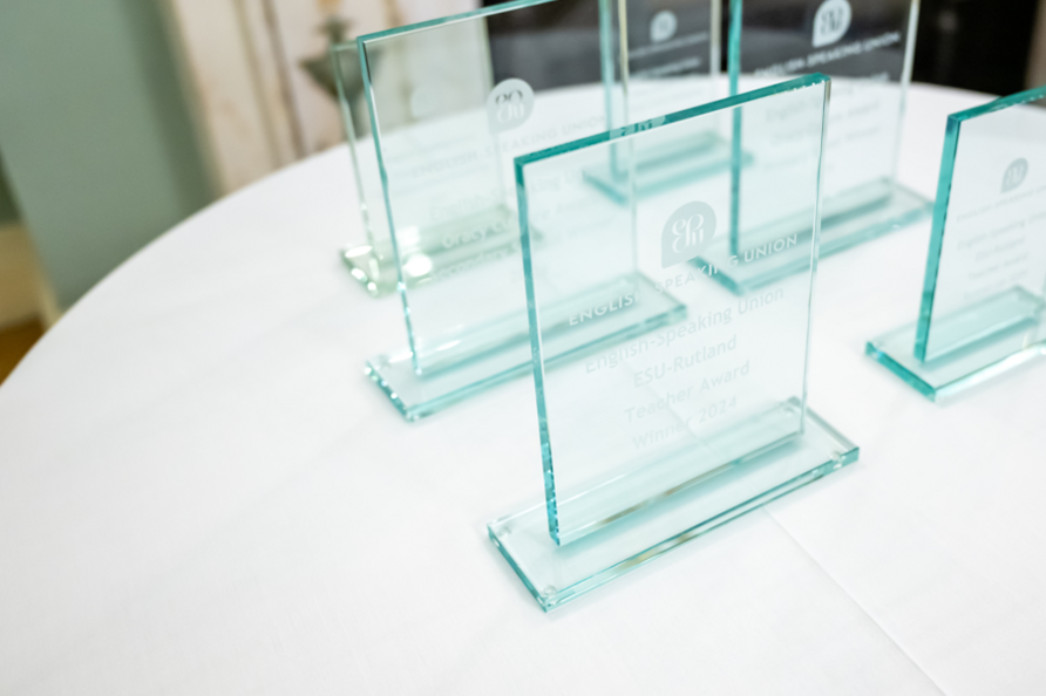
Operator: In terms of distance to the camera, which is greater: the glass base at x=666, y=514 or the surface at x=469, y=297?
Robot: surface at x=469, y=297
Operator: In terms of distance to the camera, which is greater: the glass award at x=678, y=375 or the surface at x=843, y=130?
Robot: surface at x=843, y=130
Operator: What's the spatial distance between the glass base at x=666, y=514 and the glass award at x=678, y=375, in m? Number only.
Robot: 0.050
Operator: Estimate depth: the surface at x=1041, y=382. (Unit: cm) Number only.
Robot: 56.8
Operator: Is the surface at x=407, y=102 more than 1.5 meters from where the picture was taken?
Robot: No
